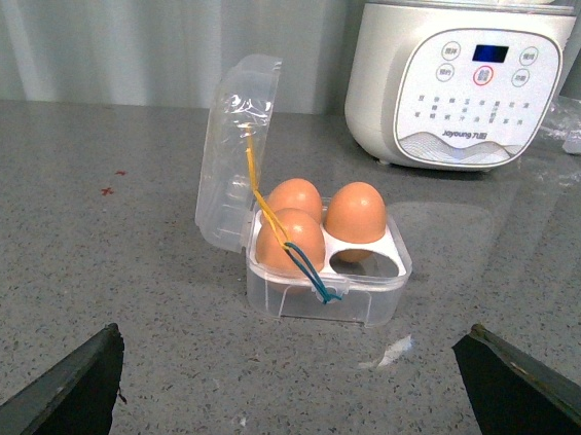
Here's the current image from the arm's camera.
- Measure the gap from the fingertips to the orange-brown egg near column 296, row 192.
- The orange-brown egg near column 296, row 192 is 18 centimeters away.
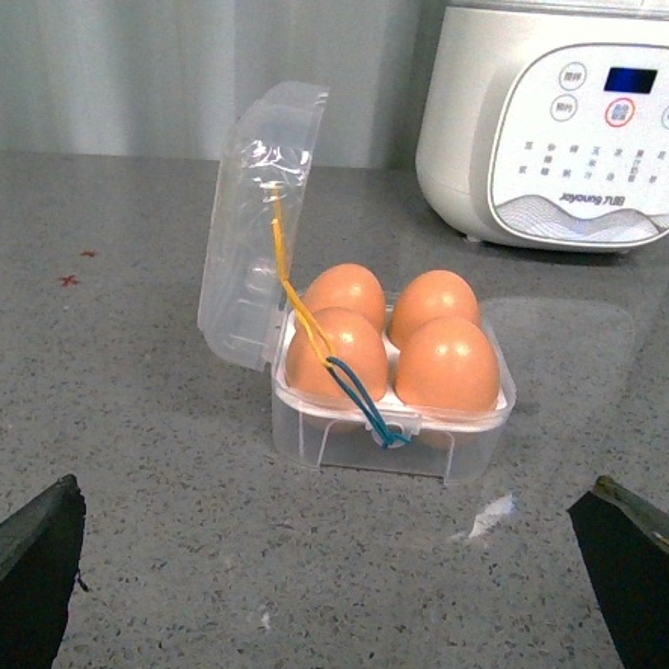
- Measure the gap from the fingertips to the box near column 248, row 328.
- The box is 14 centimeters away.
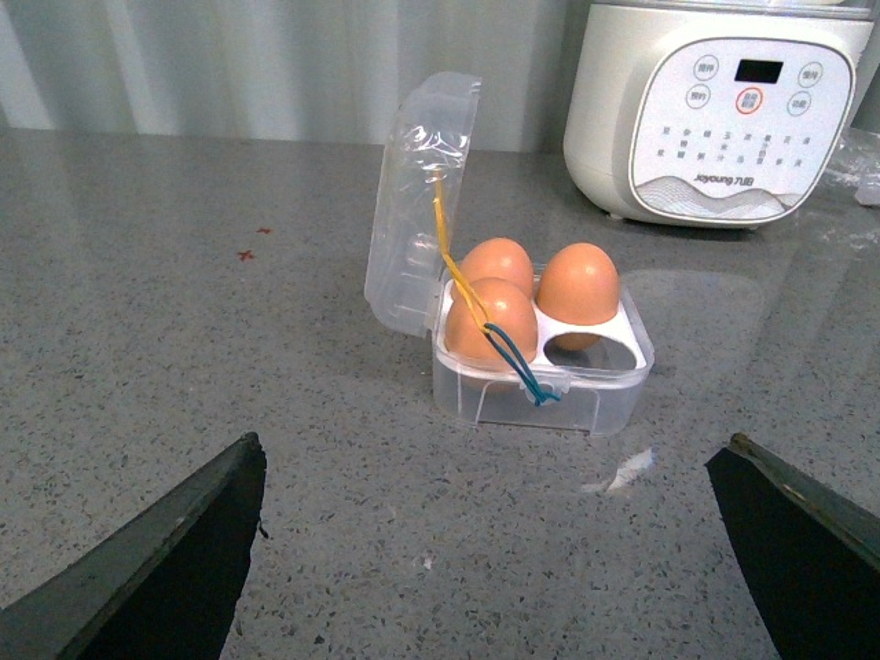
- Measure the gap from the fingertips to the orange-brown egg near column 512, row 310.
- The orange-brown egg near column 512, row 310 is 14 centimeters away.
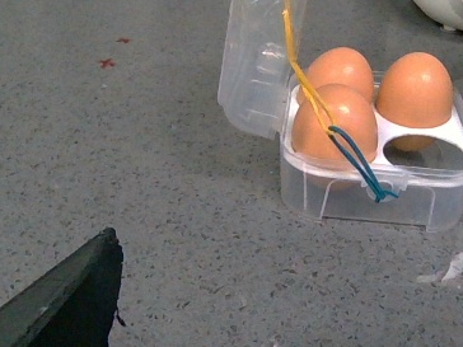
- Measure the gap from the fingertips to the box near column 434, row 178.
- The box is 14 centimeters away.
